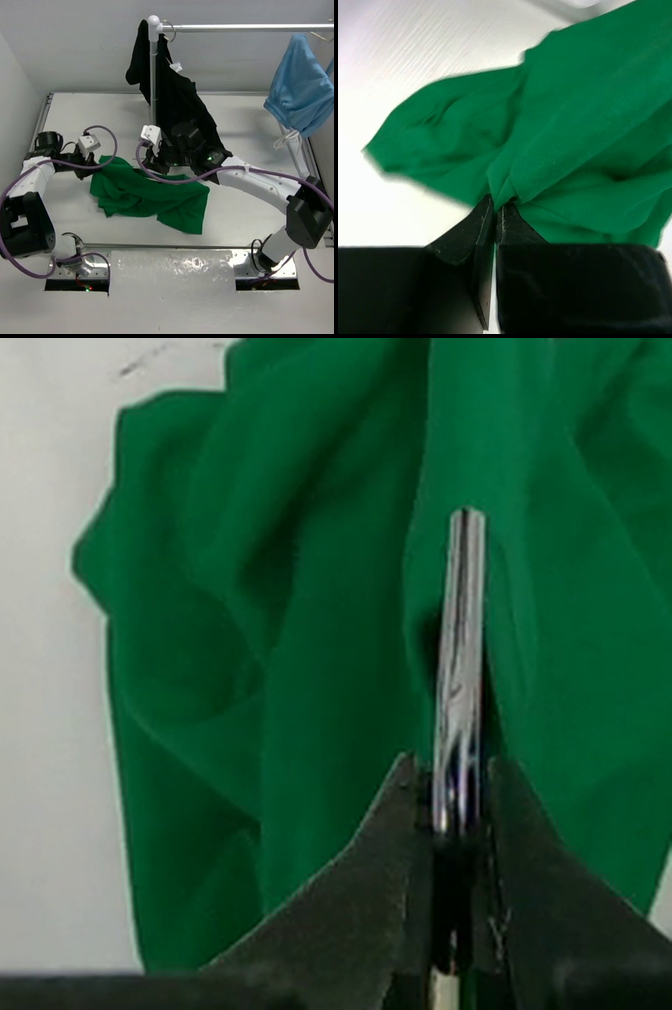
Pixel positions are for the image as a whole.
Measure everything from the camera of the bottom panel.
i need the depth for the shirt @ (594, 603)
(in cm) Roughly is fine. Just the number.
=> 32
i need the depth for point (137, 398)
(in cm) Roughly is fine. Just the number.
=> 41
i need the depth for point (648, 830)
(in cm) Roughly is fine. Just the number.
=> 33
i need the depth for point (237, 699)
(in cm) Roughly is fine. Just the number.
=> 33
